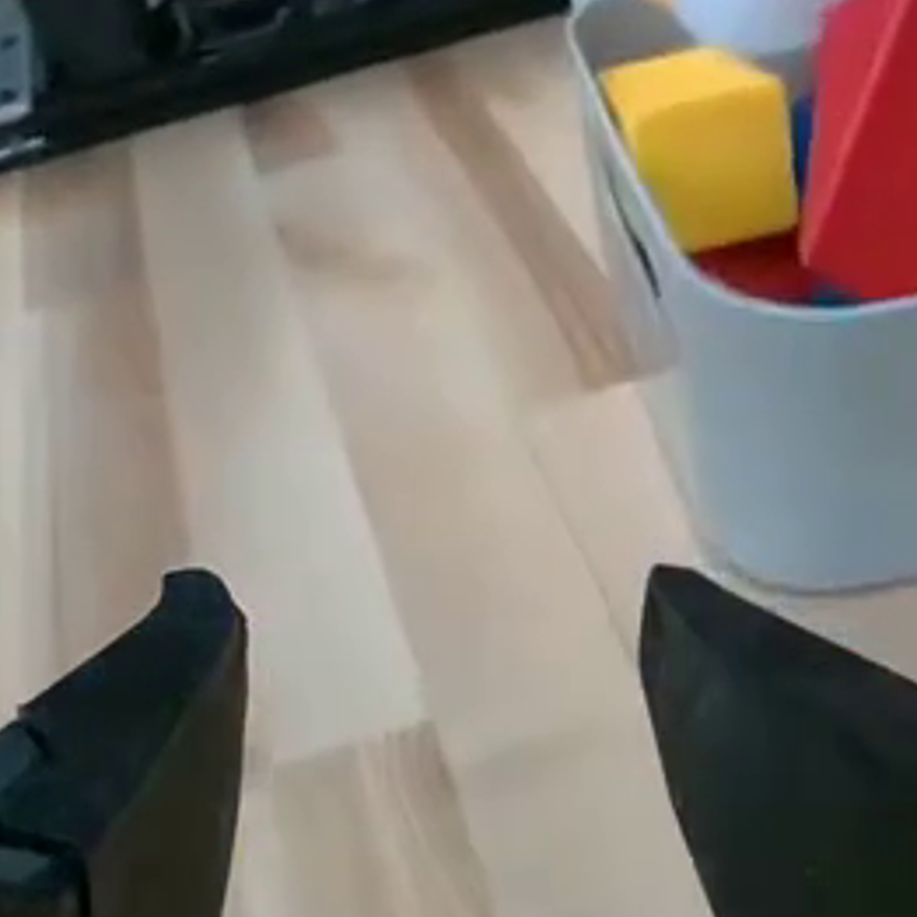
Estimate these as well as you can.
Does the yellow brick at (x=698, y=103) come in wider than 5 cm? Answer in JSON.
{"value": false}
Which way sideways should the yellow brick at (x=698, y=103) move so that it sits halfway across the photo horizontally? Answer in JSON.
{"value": "left"}
